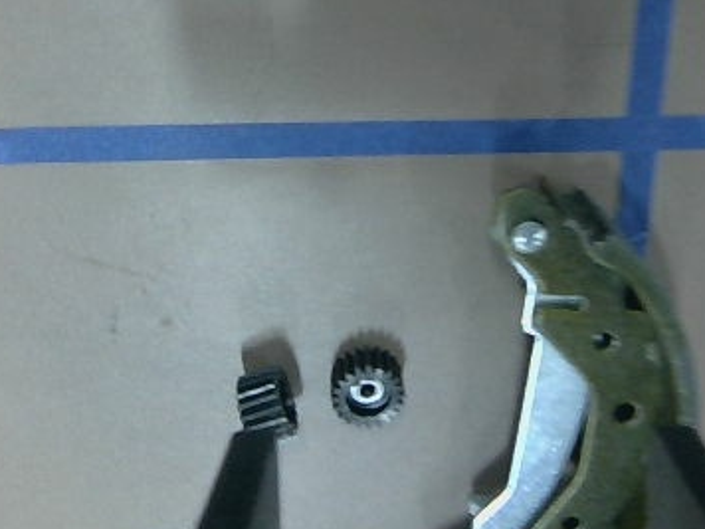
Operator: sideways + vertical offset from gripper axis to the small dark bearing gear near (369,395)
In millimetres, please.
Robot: left: 19 millimetres / down: 27 millimetres
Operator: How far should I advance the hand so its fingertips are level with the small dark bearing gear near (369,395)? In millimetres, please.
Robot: 101 millimetres
